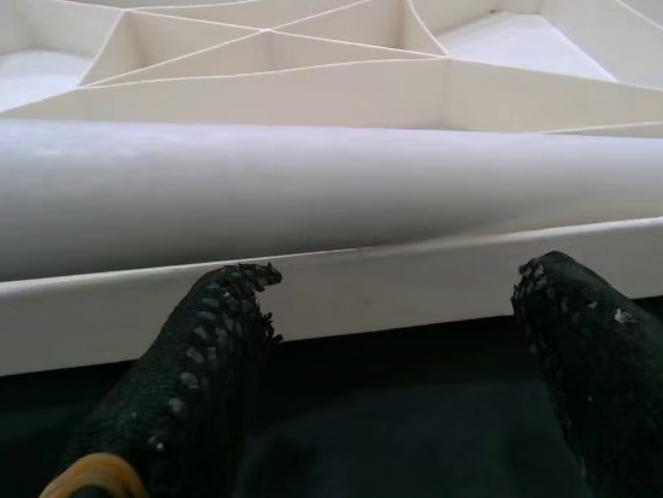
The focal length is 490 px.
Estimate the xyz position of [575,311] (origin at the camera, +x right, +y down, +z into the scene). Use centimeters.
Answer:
(3.9, 1.0, 7.6)

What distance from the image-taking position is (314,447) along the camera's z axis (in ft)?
0.421

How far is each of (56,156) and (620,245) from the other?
4.93 inches

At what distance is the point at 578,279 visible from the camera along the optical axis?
0.265ft

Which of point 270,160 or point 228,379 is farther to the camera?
point 270,160

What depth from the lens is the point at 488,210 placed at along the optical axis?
108 mm

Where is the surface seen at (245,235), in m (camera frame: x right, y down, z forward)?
(-0.018, -0.003, 0.103)

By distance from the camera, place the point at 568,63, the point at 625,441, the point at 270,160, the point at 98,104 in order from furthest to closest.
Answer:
the point at 568,63
the point at 98,104
the point at 270,160
the point at 625,441

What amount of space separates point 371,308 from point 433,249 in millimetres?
24

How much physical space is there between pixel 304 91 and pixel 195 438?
0.133 meters

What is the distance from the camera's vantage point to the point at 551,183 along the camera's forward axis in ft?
0.356

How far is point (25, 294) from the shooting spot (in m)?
0.105

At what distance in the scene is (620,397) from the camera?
6.4 cm

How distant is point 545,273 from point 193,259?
0.231 ft

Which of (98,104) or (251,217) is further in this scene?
(98,104)

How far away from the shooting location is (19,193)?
0.094 m

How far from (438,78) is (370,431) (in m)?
0.127

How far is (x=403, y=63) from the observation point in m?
0.174

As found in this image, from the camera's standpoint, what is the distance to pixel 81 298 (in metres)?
0.107

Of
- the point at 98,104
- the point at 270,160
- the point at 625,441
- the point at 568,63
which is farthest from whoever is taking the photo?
the point at 568,63

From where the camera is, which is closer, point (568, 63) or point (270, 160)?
point (270, 160)

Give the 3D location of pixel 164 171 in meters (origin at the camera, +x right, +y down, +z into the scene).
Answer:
(-0.033, -0.015, 0.097)

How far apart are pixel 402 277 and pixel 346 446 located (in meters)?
0.049
